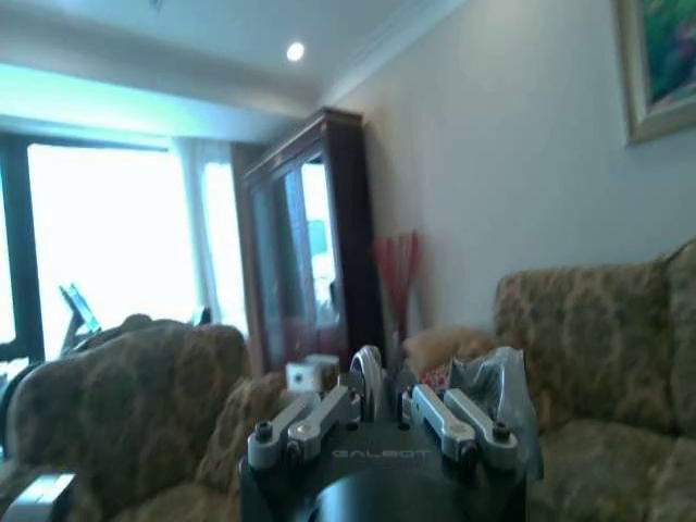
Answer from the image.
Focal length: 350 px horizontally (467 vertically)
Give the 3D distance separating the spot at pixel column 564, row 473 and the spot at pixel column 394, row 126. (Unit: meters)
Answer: Roughly 2.220 meters in a straight line.
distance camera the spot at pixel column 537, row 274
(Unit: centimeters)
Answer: Close to 187.9 centimeters.
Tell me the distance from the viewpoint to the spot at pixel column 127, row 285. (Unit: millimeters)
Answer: 3496 millimeters or so.
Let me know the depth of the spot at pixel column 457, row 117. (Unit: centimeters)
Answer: 247.8 centimeters.
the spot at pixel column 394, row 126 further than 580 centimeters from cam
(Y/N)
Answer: N
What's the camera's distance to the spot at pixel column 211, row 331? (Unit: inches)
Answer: Its depth is about 76.6 inches.
